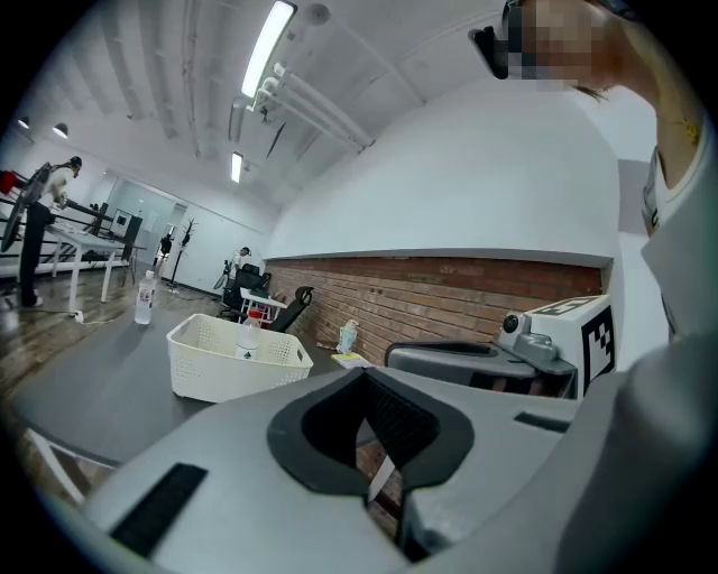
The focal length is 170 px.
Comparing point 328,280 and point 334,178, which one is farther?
point 334,178

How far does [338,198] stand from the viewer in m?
1.713

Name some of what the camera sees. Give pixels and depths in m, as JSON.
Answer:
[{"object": "basket", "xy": [213, 366], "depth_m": 0.281}]

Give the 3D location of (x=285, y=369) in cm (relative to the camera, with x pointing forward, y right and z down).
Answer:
(37.2, -18.3, 20.7)

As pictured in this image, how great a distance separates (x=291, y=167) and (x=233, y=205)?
92.87 inches

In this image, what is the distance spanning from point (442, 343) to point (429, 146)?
4.463 ft

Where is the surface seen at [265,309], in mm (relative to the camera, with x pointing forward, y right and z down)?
(2539, -1545, 406)

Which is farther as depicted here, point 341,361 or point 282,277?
point 282,277

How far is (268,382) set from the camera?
35.4 cm

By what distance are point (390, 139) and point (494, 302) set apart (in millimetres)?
1682

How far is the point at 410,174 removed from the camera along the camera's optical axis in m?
1.003

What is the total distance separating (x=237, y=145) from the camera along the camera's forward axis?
1960 mm

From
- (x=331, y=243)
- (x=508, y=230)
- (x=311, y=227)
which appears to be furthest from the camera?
(x=311, y=227)

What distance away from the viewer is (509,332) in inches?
4.91

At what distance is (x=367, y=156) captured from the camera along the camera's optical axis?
5.146 feet

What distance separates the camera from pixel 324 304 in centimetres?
153.1

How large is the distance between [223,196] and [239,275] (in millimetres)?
2752

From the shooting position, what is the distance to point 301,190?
349.8cm
